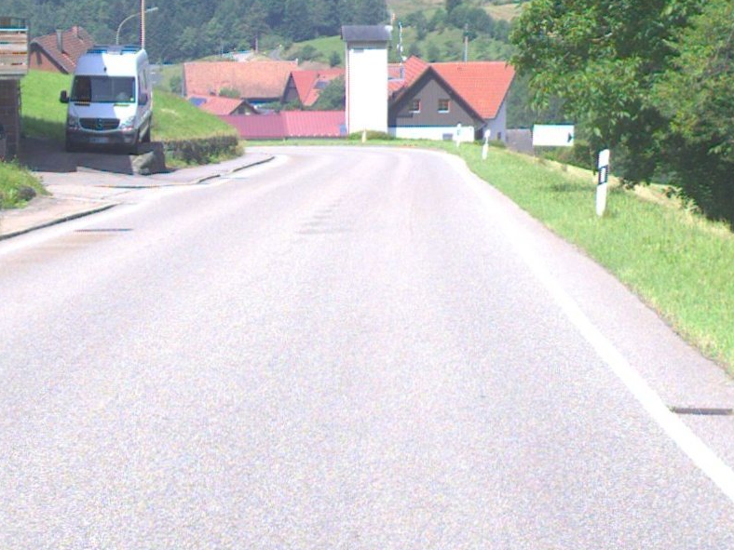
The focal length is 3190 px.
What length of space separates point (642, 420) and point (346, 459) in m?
2.55

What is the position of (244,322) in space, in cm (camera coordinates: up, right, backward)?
(-35, -91, -2368)

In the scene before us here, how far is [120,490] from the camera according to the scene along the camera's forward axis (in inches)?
522

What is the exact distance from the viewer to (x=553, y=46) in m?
57.4

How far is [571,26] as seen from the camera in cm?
5734

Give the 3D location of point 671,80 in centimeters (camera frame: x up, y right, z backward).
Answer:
(379, 596, -6248)

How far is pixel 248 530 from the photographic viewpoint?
1192cm

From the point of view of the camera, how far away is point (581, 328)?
23196 millimetres

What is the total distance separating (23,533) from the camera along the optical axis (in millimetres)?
11763

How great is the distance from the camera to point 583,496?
513 inches

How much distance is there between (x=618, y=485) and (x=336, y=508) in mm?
1431

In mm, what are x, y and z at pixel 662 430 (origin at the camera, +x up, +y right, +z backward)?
(-770, 1473, -15949)

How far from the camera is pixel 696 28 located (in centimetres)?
5743

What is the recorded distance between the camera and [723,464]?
14326mm
